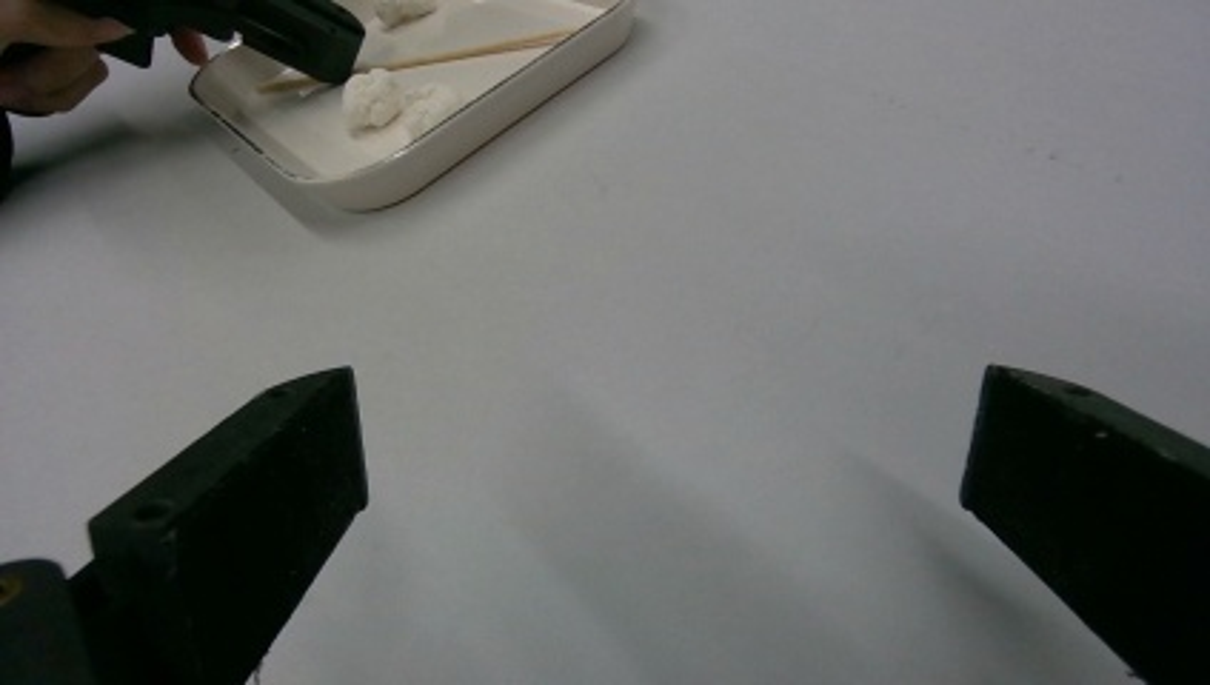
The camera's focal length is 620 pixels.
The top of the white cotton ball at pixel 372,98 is 1.6 cm above the table.
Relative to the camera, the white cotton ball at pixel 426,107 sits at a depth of 20.9 cm.
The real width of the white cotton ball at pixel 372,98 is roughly 2.0 cm.
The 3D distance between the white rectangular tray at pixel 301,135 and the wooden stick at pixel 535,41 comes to 9.8 cm.
